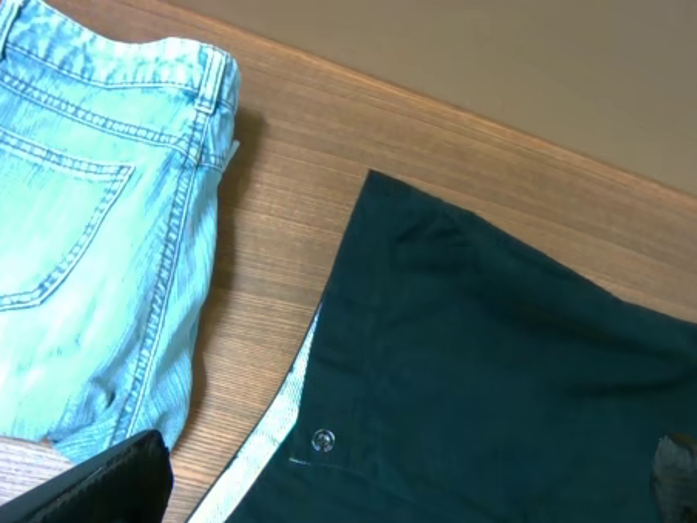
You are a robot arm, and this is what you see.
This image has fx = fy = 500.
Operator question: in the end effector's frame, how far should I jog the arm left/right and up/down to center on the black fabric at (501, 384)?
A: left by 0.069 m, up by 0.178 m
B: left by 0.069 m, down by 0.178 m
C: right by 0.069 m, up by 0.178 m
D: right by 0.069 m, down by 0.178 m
D
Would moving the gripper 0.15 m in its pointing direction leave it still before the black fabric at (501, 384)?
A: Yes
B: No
A
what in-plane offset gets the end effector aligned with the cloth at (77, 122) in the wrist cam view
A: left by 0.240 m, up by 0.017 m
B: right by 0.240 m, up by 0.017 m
A
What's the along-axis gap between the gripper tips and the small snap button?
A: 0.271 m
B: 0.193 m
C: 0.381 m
B
